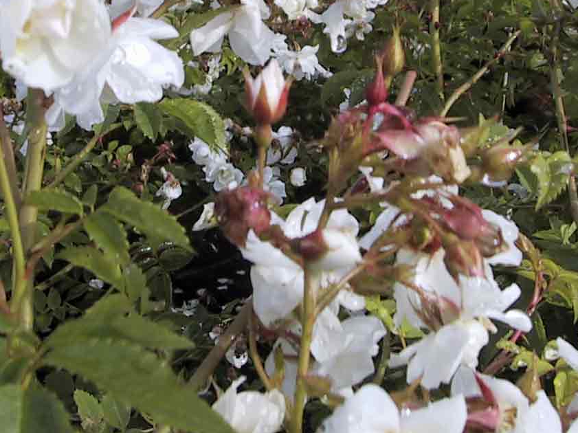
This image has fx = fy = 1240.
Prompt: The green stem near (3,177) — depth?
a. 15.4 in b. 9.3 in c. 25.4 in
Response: a

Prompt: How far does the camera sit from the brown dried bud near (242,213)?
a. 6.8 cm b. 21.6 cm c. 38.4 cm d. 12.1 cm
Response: c

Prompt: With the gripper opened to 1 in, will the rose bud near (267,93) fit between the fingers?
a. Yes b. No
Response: a

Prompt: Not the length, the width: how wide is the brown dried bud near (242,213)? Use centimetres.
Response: 1.8 cm.

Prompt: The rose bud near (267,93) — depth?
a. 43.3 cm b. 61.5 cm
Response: a

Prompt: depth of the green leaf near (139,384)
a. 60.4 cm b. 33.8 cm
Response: b

